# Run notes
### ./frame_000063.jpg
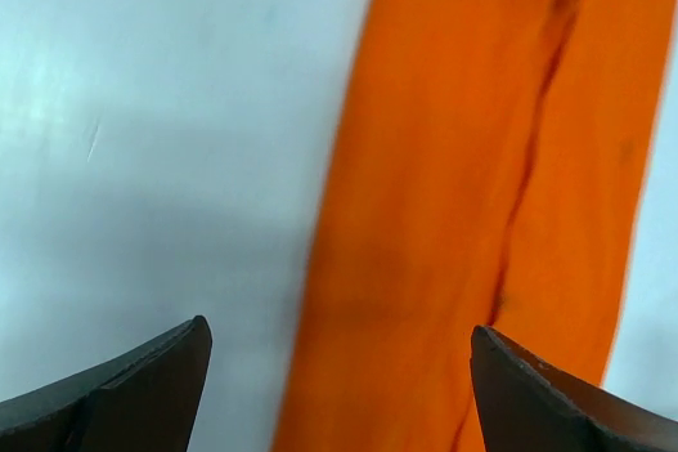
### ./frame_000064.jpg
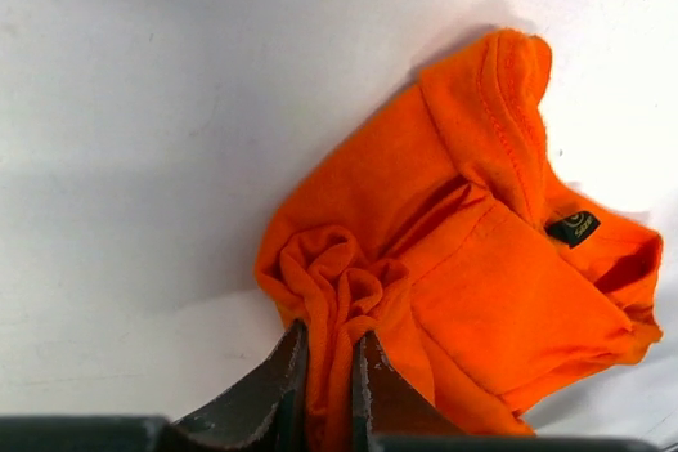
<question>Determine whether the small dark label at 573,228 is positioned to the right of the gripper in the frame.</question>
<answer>yes</answer>
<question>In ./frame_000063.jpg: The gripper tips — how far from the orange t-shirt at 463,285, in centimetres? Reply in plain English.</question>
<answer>Distance from the fingertips to the orange t-shirt at 463,285: 12.6 centimetres.</answer>
